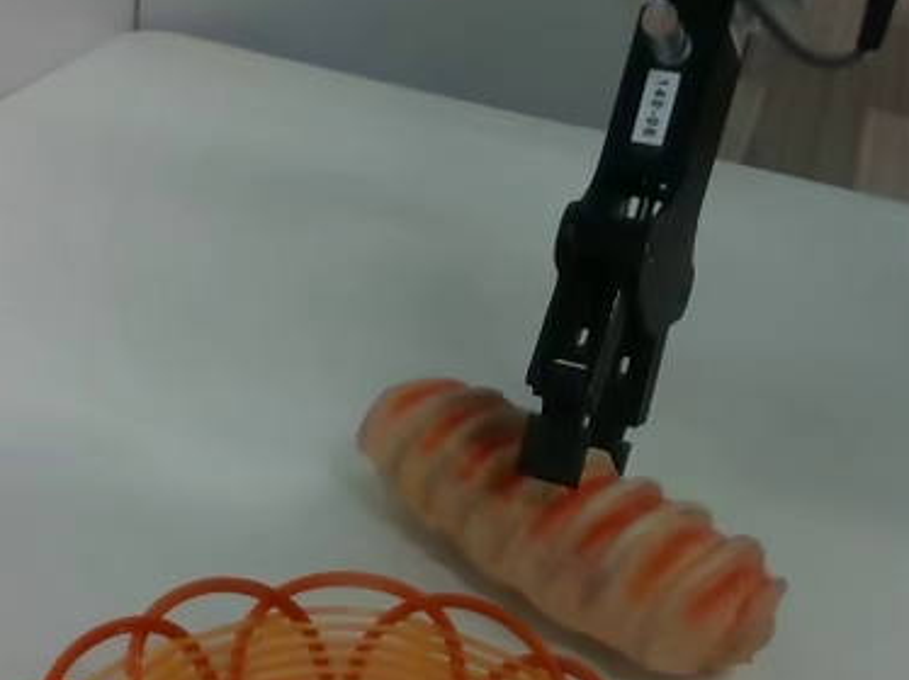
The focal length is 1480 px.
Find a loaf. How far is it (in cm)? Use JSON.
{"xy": [630, 559], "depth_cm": 42.2}
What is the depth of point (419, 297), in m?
0.63
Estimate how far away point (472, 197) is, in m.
0.73
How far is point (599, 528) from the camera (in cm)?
42.8
